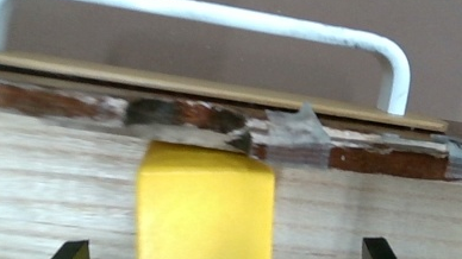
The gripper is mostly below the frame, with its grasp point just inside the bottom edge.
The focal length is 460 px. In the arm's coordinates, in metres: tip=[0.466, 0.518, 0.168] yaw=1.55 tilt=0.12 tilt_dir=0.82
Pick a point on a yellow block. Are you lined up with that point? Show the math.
Yellow block: pixel (204, 219)
Where the gripper would land: (227, 247)
Error right in the image ~ -0.007 m
Error up in the image ~ 0.015 m
Image right, in the arm's axes = (cos(yaw), sin(yaw)) = (cos(1.55), sin(1.55)) = (0.021, 1.000)
Image up, in the arm's axes = (-sin(yaw), cos(yaw)) = (-1.000, 0.021)
Move = error right * image right + error up * image up = -0.007 * (0.021, 1.000) + 0.015 * (-1.000, 0.021) = (-0.015, -0.007) m
New position = tip + move = (0.466, 0.518) + (-0.015, -0.007) = (0.451, 0.511) m
Distance to move = sqrt((-0.015)**2 + (-0.007)**2) = 0.017 m
Lined up (within 0.02 m)? 0.017 < 0.02, so yes
